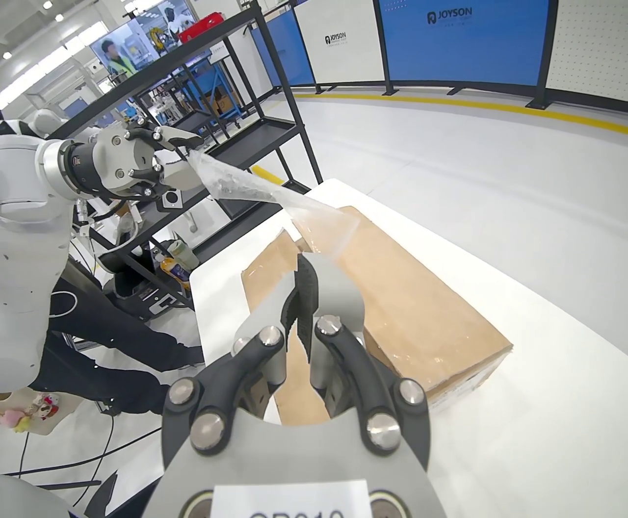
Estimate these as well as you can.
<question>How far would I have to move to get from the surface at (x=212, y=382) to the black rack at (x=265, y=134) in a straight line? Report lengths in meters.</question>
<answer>roughly 1.008 meters</answer>
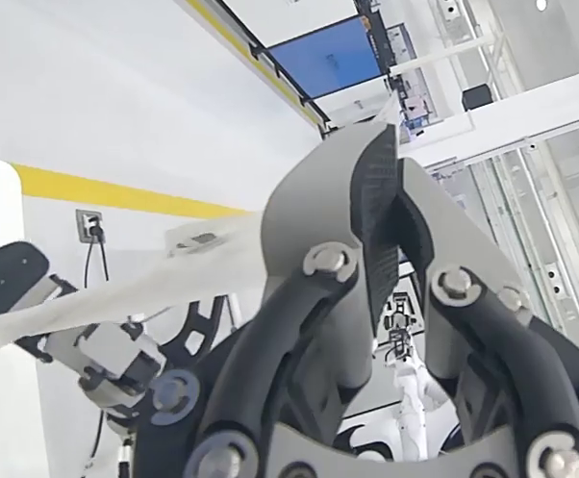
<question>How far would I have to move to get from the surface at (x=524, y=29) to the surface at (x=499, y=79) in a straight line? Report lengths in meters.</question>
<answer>roughly 0.897 meters</answer>
